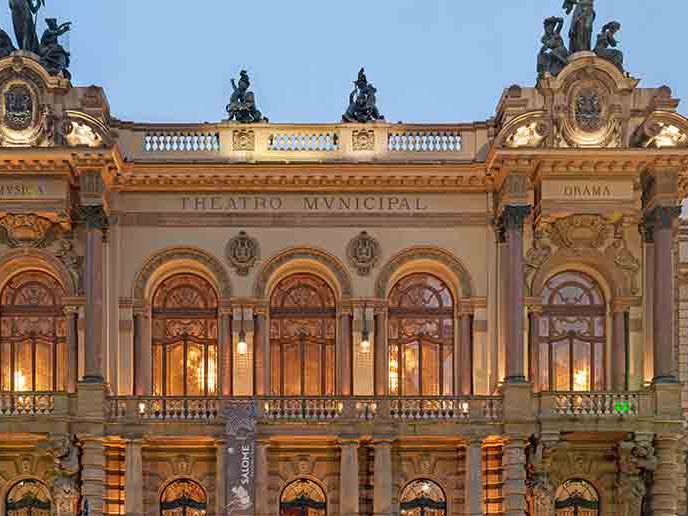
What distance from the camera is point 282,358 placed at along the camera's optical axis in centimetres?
4681

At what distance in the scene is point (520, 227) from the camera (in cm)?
4496

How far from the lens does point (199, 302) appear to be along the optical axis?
46913 millimetres

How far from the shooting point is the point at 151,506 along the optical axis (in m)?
45.3

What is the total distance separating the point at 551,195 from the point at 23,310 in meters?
16.4

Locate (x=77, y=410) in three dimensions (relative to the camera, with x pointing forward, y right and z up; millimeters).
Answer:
(43558, -7639, -4369)

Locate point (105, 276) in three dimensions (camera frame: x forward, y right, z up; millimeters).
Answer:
(45445, -7146, -552)

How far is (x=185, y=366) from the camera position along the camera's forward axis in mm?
46707

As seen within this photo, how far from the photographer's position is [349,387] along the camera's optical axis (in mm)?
45967

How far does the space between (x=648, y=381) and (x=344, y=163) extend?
11152 mm

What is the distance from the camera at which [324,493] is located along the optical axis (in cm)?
4541

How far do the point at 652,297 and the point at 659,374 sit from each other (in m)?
2.53

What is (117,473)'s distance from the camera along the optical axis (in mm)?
44341

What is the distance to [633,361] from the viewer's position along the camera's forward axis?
1796 inches

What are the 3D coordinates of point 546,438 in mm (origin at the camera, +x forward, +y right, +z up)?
(43267, 5777, -5146)

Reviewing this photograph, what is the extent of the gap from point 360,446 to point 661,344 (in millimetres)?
9333

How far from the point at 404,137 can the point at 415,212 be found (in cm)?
235

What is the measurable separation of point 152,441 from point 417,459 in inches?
310
